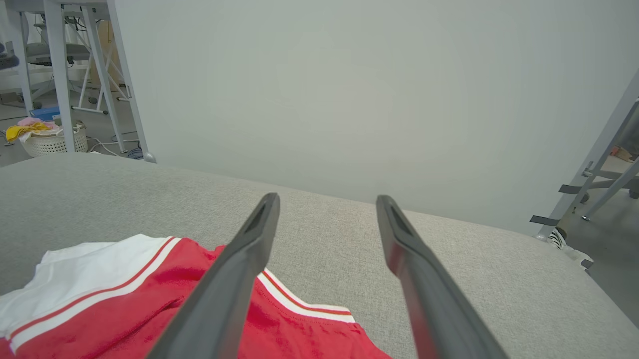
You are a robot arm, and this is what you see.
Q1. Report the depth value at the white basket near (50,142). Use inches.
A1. Close to 45.2in.

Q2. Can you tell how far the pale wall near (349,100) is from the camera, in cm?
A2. 57.4cm, roughly.

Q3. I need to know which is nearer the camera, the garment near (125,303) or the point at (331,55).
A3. It's the garment near (125,303).

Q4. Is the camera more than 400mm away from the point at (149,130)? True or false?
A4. true

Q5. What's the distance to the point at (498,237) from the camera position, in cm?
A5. Close to 40.2cm.

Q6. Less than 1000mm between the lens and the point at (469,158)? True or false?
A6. true

